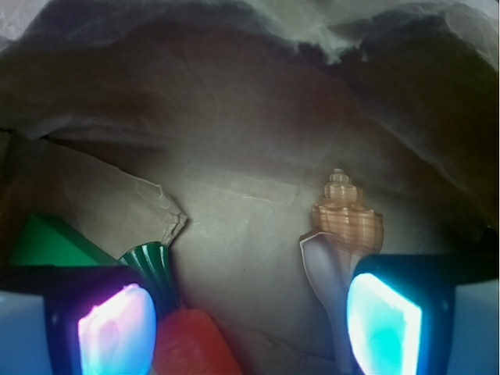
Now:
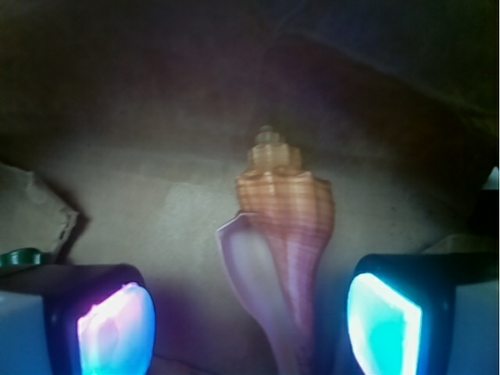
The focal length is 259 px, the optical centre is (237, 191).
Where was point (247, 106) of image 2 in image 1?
[323, 149]
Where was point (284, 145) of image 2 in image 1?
[354, 187]
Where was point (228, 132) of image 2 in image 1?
[304, 165]
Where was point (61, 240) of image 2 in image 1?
[172, 235]
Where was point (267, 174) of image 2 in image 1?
[345, 209]
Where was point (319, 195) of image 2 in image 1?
[376, 226]
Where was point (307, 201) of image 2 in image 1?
[370, 230]
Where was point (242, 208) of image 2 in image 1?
[319, 227]
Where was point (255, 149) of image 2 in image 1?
[331, 187]
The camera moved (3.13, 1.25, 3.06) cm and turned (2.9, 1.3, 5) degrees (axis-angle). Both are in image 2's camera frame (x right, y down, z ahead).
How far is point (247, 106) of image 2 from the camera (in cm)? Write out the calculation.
Match in image 1: (323, 149)
Lens distortion: small
Corrected for the turn = (323, 149) rotated by (-2.9, -1.3, -5) degrees = (313, 156)
Shift in x = 313 - 247 = 66 px
Pixels from centre = 313 - 237 = 76 px
Depth = (focal length * move right - pixels from centre * move ahead) / shift = (259 * 3.13 - 76 * 3.06) / 66 = (810.67 - 232.56) / 66 = 578.11 / 66 = 8.8 cm
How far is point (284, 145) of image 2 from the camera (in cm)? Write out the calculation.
Match in image 1: (354, 187)
Lens distortion: small
Corrected for the turn = (354, 187) rotated by (-2.9, -1.3, -5) degrees = (347, 190)
Shift in x = 347 - 284 = 63 px
Pixels from centre = 347 - 237 = 110 px
Depth = (focal length * move right - pixels from centre * move ahead) / shift = (259 * 3.13 - 110 * 3.06) / 63 = (810.67 - 336.6) / 63 = 474.07 / 63 = 7.5 cm
